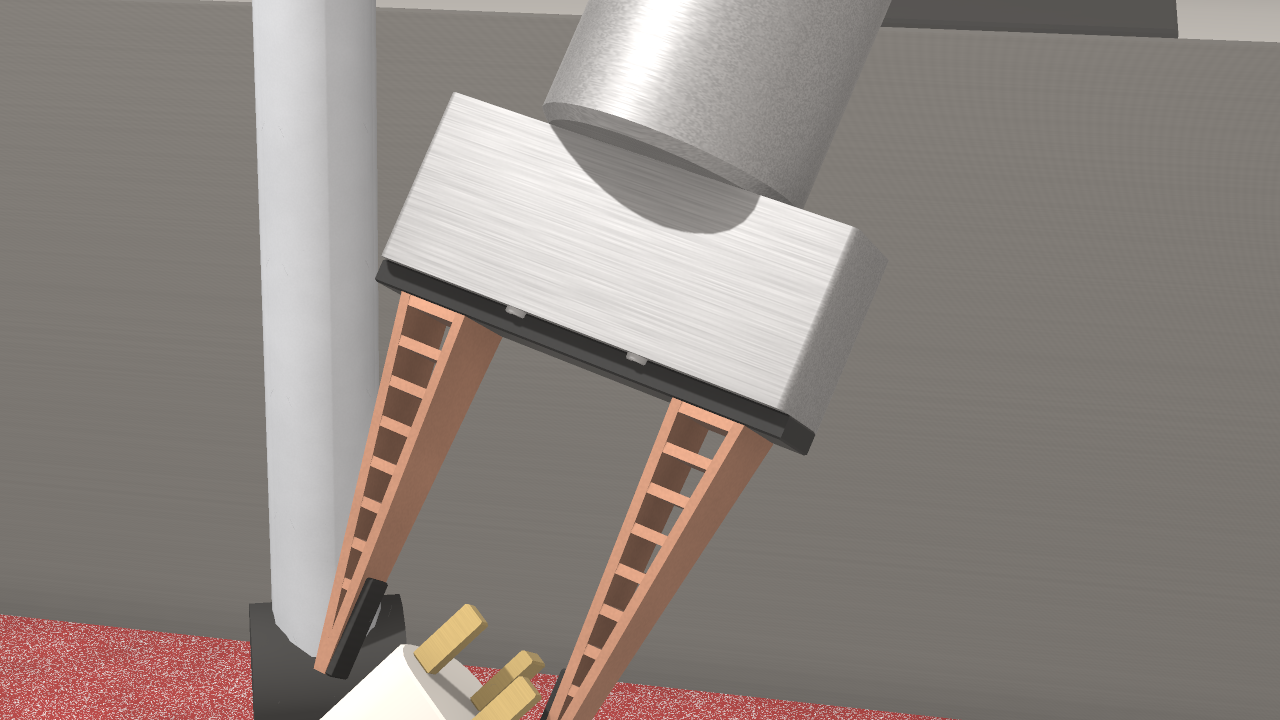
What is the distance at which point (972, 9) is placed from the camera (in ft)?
7.130

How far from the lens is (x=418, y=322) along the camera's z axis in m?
0.522

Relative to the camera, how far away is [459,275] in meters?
0.508

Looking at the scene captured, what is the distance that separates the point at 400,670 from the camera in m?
0.484

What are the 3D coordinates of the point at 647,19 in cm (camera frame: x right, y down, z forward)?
(0.2, -7.8, 48.3)

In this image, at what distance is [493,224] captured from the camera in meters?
0.508

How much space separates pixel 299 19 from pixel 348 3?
2.0 centimetres

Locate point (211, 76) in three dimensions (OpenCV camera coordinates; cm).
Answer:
(-27.9, -18.5, 138.2)

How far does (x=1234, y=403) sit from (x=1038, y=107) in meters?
0.216

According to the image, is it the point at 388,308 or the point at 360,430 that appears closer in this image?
the point at 360,430

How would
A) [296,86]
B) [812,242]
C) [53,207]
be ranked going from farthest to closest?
[53,207] → [296,86] → [812,242]

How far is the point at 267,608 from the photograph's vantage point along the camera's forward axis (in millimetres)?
982

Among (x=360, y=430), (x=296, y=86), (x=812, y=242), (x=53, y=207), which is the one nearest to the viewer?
(x=812, y=242)

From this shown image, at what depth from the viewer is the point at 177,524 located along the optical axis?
1475 mm

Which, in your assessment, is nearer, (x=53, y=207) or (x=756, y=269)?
(x=756, y=269)

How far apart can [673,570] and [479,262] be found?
8.8cm

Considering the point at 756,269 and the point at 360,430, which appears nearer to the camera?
the point at 756,269

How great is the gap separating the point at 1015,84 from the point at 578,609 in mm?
453

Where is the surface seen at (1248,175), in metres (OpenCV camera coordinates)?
(0.358, -0.109, 1.247)

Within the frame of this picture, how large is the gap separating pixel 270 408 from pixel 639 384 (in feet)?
1.524

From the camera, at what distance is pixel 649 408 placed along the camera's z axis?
137.2 centimetres

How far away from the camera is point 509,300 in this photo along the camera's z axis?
0.502 metres

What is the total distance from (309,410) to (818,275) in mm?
476
